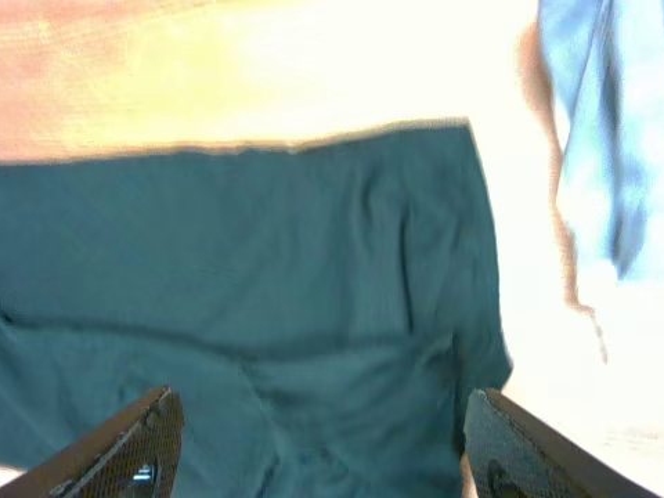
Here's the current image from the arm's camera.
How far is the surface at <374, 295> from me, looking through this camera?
around 36.2cm
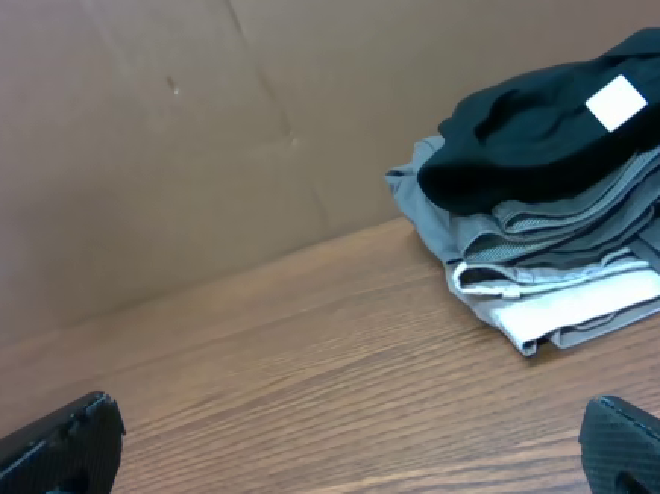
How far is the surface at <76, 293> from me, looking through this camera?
around 72.3cm
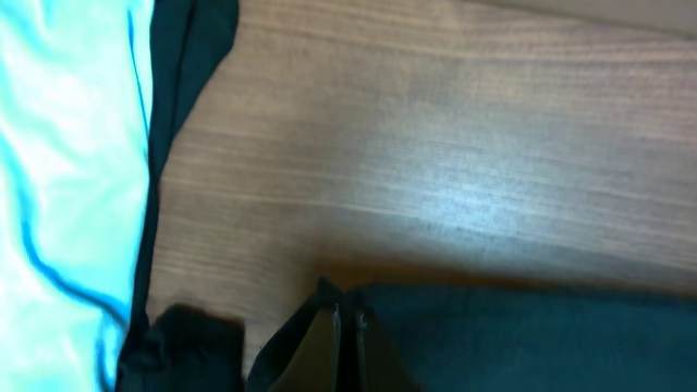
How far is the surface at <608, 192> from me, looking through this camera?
around 24.6cm
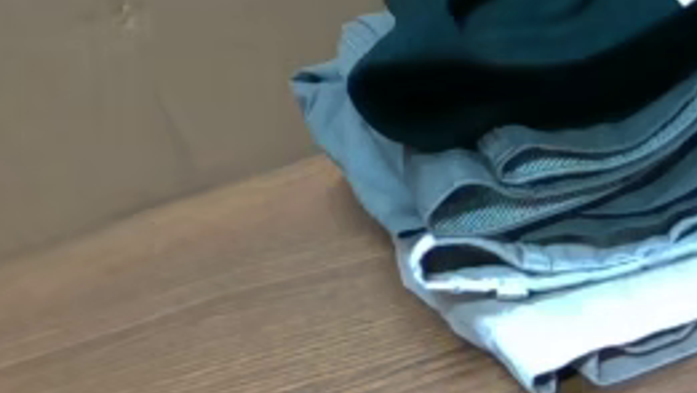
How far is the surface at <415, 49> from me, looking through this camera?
around 33.9cm
